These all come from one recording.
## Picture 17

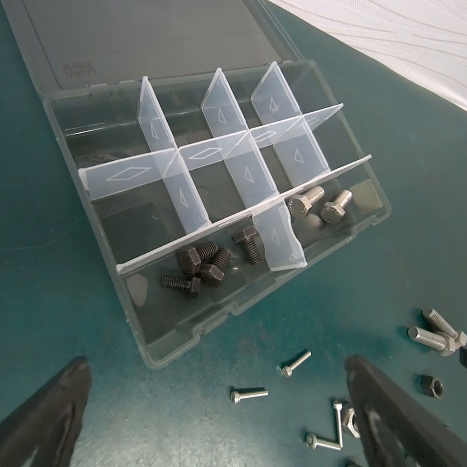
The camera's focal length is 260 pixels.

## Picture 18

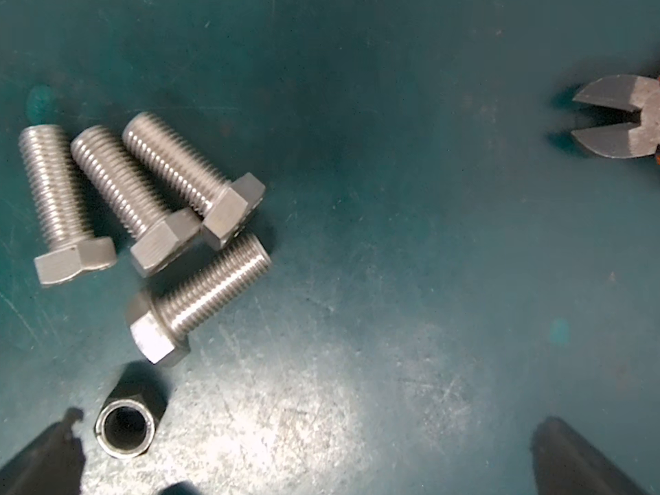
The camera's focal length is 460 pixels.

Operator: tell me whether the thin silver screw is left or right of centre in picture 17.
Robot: right
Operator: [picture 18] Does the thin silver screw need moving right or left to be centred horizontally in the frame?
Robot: right
